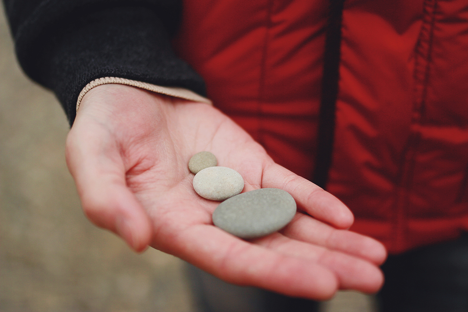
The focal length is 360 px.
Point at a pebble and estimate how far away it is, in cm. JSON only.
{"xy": [255, 213], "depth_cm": 17.7}
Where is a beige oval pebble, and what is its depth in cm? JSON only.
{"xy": [218, 183], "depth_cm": 19.7}
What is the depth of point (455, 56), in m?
0.191
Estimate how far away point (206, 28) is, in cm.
21.8
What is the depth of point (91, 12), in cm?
21.3
